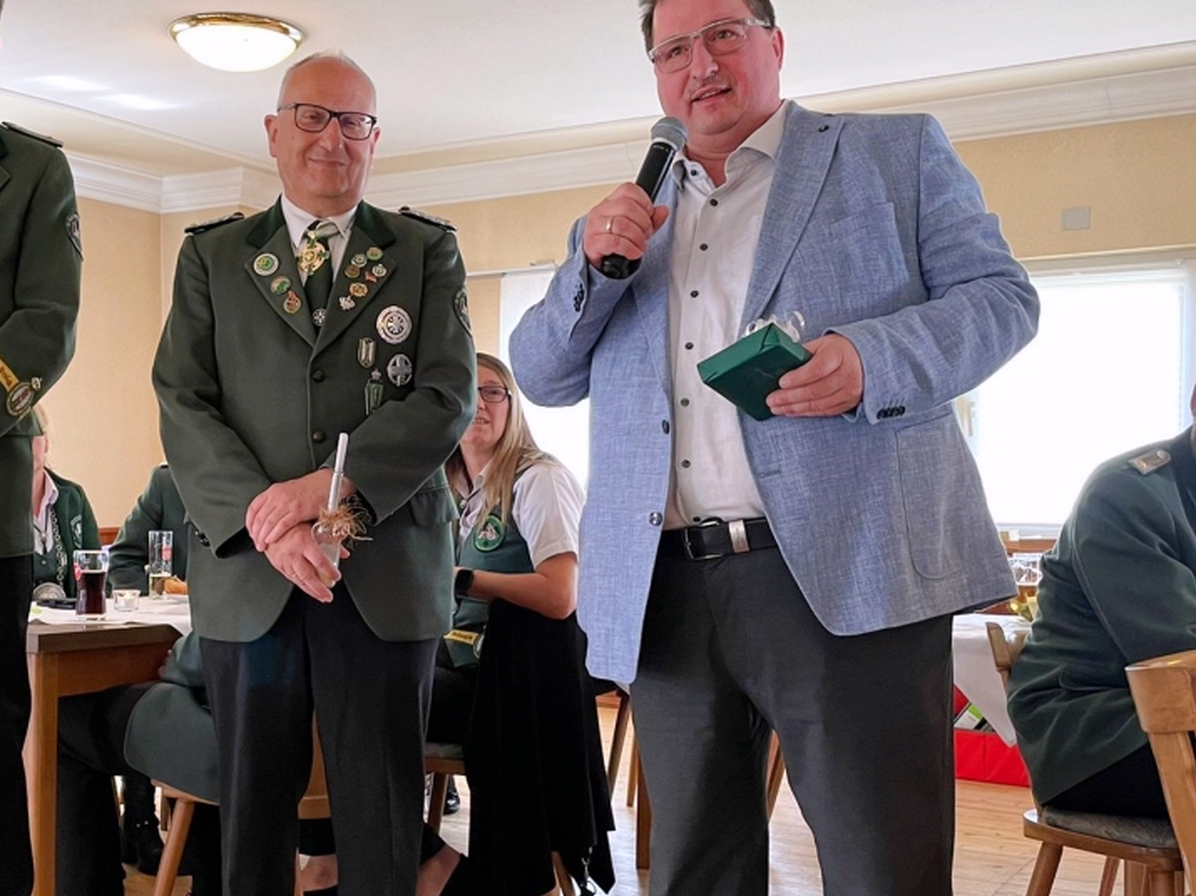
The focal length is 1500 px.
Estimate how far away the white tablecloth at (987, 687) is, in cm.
303.9
